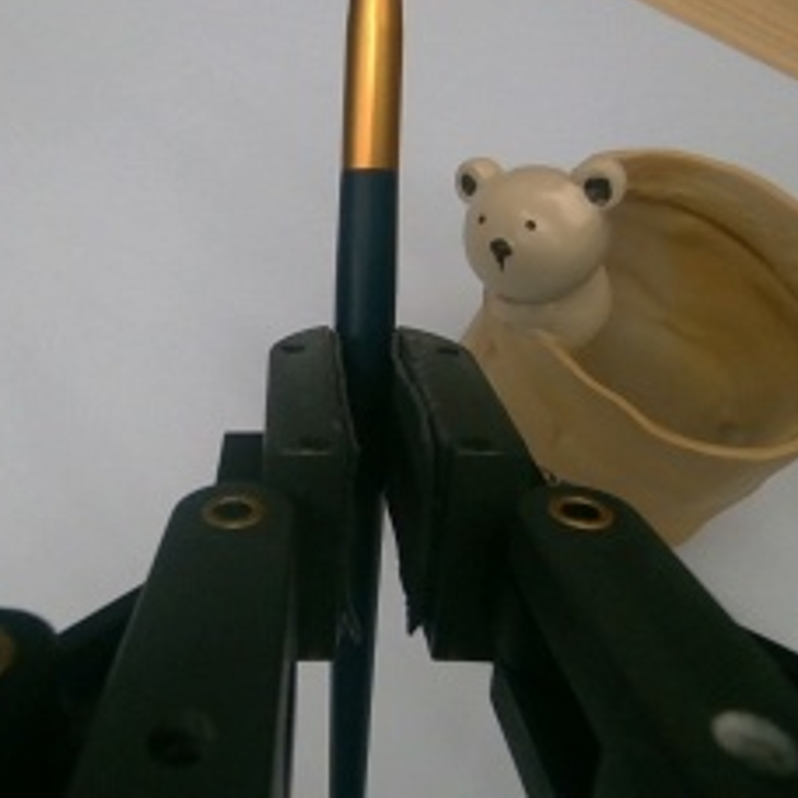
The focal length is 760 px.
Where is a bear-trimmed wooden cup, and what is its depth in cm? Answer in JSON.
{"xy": [733, 355], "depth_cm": 20.1}
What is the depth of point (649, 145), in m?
0.270
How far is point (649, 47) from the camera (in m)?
0.290
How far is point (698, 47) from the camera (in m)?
0.288
